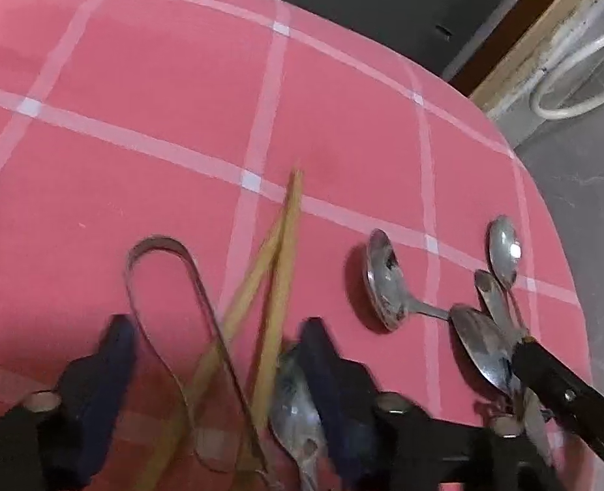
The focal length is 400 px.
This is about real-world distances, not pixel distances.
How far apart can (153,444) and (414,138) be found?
20.8 cm

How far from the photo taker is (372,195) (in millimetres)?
197

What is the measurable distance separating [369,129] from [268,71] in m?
0.063

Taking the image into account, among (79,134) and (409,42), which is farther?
(409,42)

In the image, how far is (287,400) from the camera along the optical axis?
0.126 metres

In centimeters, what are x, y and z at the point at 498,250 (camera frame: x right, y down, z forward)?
(12.2, 0.5, 22.7)

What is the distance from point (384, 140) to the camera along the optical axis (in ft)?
0.708

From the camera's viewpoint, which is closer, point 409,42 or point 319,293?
point 319,293

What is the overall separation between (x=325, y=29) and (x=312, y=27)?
1.3 centimetres

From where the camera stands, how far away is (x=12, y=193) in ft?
0.372

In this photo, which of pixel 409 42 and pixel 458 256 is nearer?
pixel 458 256

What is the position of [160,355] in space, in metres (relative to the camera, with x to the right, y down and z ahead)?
(-0.044, 0.035, 0.119)

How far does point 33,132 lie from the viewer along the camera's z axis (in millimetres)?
126

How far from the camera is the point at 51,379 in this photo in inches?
3.82

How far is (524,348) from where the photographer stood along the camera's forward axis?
0.169 m

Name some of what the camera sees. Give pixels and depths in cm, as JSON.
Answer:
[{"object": "spoon", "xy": [293, 409], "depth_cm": 12.5}, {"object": "pink checked tablecloth", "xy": [159, 96], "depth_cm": 16.0}]

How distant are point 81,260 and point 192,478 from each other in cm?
8.0

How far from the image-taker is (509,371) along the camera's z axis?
176mm
